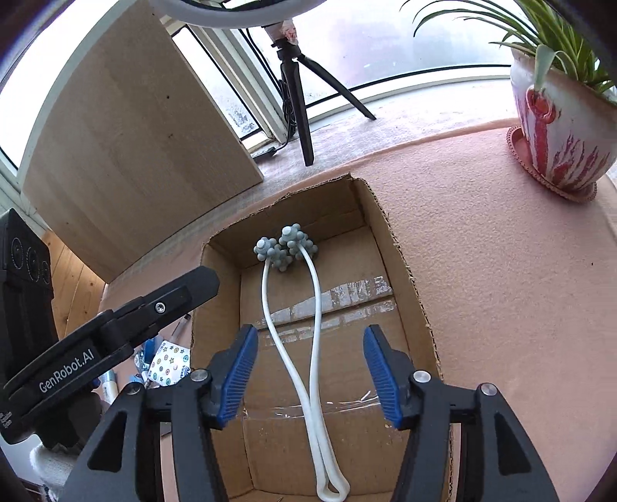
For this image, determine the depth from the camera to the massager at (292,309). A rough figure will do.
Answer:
22 centimeters
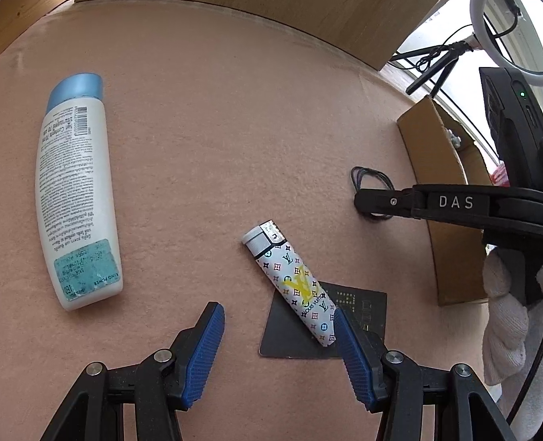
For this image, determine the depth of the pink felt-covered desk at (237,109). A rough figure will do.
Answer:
18 centimeters
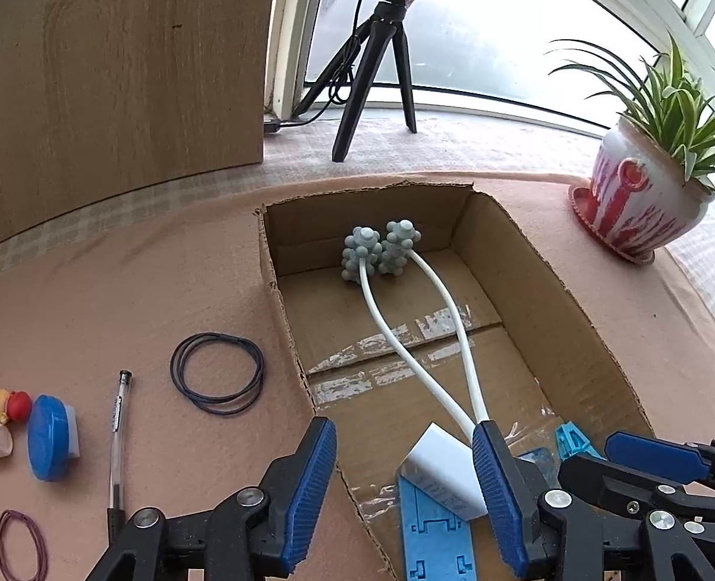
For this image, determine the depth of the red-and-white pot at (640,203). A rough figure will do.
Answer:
31 centimeters
